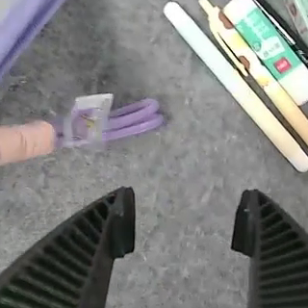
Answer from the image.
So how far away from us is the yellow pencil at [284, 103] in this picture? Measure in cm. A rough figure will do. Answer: Around 28cm.
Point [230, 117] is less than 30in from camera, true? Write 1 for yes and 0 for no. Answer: 1
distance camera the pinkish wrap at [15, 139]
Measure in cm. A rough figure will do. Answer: Around 24cm.
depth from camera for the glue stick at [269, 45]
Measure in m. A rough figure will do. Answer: Around 0.28m.
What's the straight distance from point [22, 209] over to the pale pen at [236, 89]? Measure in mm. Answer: Around 157mm.
